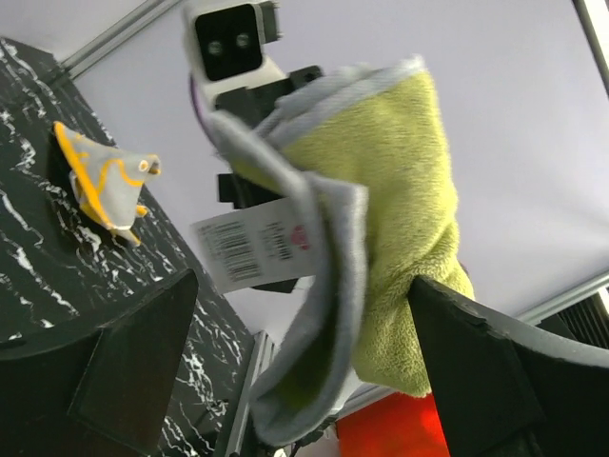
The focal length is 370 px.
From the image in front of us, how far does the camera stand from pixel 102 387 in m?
0.081

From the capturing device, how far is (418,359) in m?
0.151

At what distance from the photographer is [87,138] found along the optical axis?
61.6cm

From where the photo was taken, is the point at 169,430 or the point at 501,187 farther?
the point at 501,187

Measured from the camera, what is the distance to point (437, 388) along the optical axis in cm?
11.7

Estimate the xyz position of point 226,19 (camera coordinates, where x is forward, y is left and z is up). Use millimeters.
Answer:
(215, 46, 124)

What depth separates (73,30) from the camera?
693mm

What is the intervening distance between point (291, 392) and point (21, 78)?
70.4 centimetres

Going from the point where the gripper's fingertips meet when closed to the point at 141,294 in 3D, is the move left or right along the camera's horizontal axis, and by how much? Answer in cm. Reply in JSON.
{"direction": "left", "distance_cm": 4.7}

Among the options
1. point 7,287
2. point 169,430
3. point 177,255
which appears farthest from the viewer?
point 177,255

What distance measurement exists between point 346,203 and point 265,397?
0.245 ft

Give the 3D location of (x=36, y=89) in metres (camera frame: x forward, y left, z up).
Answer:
(0.604, 0.443, 0.234)

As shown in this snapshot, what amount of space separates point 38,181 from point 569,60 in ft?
3.257

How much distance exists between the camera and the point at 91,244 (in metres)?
0.528

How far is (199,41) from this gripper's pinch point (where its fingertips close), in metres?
0.159

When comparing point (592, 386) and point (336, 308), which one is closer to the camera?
point (592, 386)

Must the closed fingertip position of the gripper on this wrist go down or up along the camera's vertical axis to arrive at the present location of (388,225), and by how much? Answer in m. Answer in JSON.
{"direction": "up", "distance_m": 0.022}

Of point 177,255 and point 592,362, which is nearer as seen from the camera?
point 592,362

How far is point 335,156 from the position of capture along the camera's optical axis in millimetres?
128

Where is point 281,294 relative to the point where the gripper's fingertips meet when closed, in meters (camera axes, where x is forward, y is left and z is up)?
(0.769, 0.059, -0.135)

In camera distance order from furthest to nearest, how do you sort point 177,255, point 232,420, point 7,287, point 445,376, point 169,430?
point 177,255
point 232,420
point 169,430
point 7,287
point 445,376

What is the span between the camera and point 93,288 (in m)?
0.487

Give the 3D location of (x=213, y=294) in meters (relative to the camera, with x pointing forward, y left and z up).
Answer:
(0.795, 0.198, -0.134)

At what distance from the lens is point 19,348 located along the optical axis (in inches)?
2.60

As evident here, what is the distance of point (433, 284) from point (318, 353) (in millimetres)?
45

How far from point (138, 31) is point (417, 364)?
0.859 metres

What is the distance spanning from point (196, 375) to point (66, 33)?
2.197 feet
